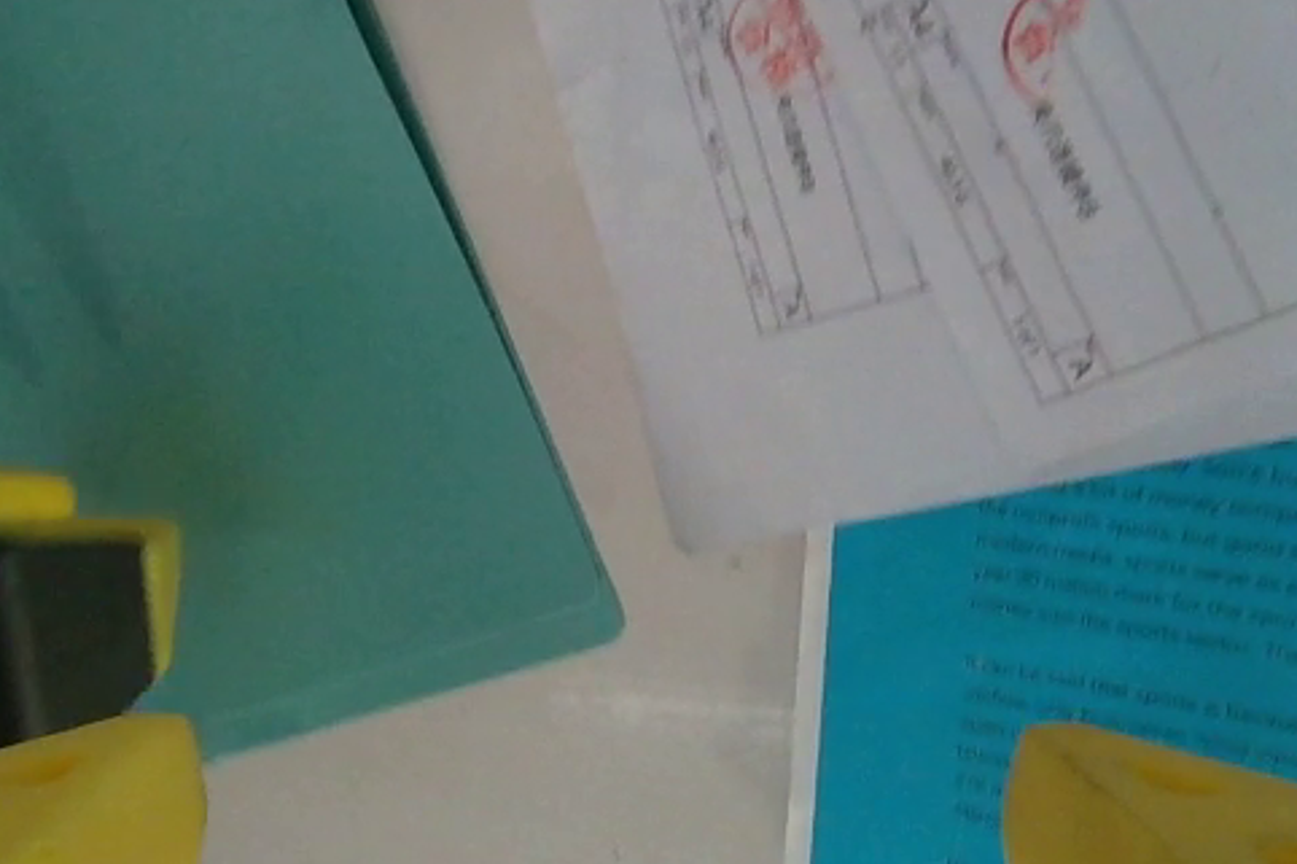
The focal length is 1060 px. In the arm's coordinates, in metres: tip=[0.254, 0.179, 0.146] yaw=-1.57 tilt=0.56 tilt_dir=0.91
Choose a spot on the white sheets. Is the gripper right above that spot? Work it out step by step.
White sheets: pixel (945, 122)
Going straight down, the gripper lands at: (892, 480)
Offset right in the image ≈ 0.007 m
Offset up in the image ≈ 0.069 m
Image right, in the arm's axes = (cos(yaw), sin(yaw)) = (cos(-1.57), sin(-1.57)) = (0.001, -1.000)
Image up, in the arm's axes = (-sin(yaw), cos(yaw)) = (1.000, 0.001)
Move = offset right * image right + offset up * image up = 0.007 * (0.001, -1.000) + 0.069 * (1.000, 0.001) = (0.069, -0.007) m
Target = tip + move = (0.254, 0.179) + (0.069, -0.007) = (0.323, 0.172) m
Length of the move = sqrt(0.069^2 + (-0.007)^2) = 0.069 m
Lined up (within 0.02 m)? 0.069 >= 0.02, so no
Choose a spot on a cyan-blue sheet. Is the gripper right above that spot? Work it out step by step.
Cyan-blue sheet: pixel (1134, 636)
Going straight down, the gripper lands at: (892, 480)
Offset right in the image ≈ 0.045 m
Offset up in the image ≈ -0.025 m
Image right, in the arm's axes = (cos(yaw), sin(yaw)) = (cos(-1.57), sin(-1.57)) = (0.001, -1.000)
Image up, in the arm's axes = (-sin(yaw), cos(yaw)) = (1.000, 0.001)
Move = offset right * image right + offset up * image up = 0.045 * (0.001, -1.000) + (-0.025) * (1.000, 0.001) = (-0.025, -0.045) m
Target = tip + move = (0.254, 0.179) + (-0.025, -0.045) = (0.229, 0.134) m
Length of the move = sqrt((-0.025)^2 + (-0.045)^2) = 0.051 m
Lined up (within 0.02 m)? 0.051 >= 0.02, so no
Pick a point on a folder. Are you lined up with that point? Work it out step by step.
Folder: pixel (141, 283)
Going straight down, the gripper lands at: (892, 480)
Offset right in the image ≈ -0.209 m
Offset up in the image ≈ 0.034 m
Image right, in the arm's axes = (cos(yaw), sin(yaw)) = (cos(-1.57), sin(-1.57)) = (0.001, -1.000)
Image up, in the arm's axes = (-sin(yaw), cos(yaw)) = (1.000, 0.001)
Move = offset right * image right + offset up * image up = -0.209 * (0.001, -1.000) + 0.034 * (1.000, 0.001) = (0.034, 0.209) m
Target = tip + move = (0.254, 0.179) + (0.034, 0.209) = (0.288, 0.388) m
Length of the move = sqrt(0.034^2 + 0.209^2) = 0.212 m
Lined up (within 0.02 m)? 0.212 >= 0.02, so no
